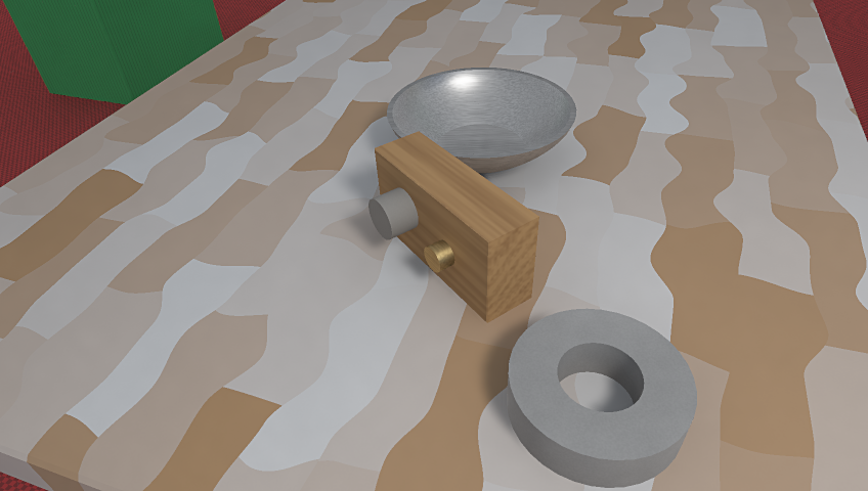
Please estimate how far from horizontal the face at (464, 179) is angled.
0°
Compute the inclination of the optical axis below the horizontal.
41°
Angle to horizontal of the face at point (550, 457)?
90°
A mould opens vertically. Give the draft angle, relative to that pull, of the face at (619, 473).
0°
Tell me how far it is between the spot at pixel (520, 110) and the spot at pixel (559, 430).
24.2 cm
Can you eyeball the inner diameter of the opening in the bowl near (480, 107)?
10.8 cm
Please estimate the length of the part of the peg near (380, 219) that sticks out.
1.5 cm
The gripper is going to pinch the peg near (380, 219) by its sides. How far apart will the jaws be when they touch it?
2.2 cm
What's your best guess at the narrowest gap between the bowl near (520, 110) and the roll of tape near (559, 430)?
10.3 cm
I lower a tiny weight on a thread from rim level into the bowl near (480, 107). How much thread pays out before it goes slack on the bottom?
2.7 cm
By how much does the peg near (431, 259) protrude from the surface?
0.8 cm
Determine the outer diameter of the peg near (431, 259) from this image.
1.3 cm
